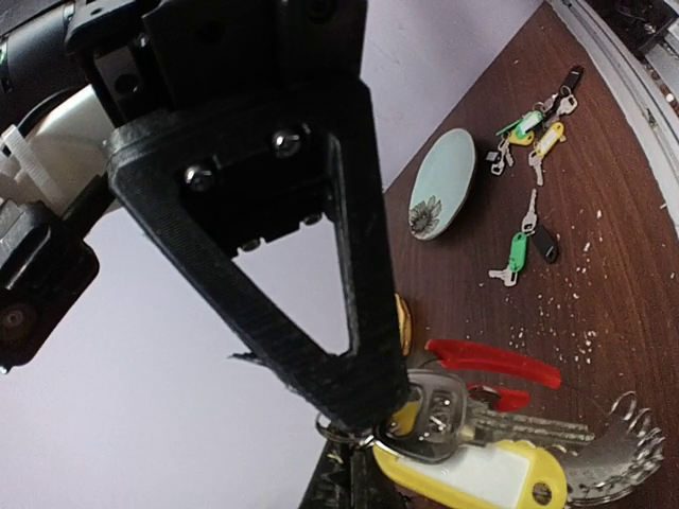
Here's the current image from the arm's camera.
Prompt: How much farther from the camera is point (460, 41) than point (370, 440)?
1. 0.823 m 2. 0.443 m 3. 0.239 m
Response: 2.

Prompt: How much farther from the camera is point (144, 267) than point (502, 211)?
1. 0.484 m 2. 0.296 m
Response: 2.

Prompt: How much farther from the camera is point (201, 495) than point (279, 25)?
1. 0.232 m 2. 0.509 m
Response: 2.

